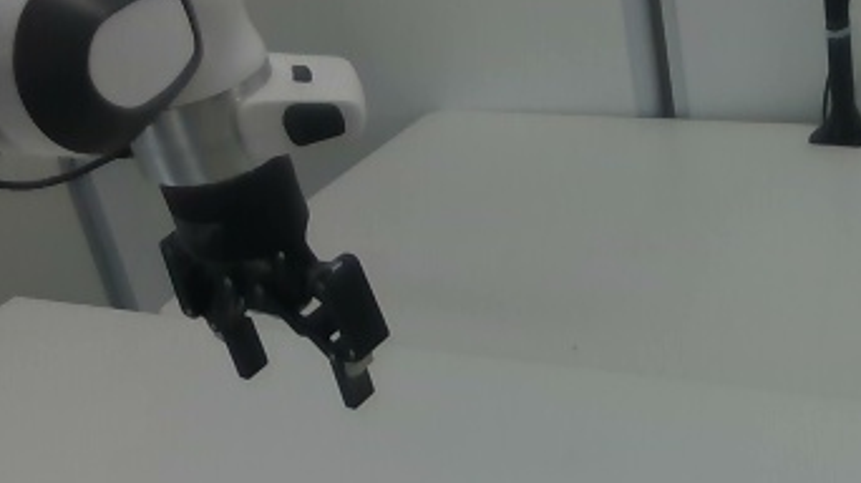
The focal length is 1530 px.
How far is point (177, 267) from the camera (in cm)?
94.8
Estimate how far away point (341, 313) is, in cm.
88.7
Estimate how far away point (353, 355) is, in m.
0.91
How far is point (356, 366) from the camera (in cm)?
92.9
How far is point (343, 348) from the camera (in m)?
0.92
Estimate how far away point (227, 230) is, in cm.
86.3
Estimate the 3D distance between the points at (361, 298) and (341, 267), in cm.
2.3
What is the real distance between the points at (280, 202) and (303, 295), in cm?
6.1
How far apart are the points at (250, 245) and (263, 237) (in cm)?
0.8
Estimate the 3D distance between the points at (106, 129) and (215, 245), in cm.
14.1
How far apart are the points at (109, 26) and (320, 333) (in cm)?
24.2
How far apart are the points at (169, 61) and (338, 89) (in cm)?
11.4
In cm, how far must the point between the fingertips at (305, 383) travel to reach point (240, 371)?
4.7
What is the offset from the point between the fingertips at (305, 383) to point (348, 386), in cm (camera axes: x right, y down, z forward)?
3.5, 0.3, -4.0
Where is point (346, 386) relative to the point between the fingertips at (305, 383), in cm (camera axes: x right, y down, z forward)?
3.4, 0.3, -4.2
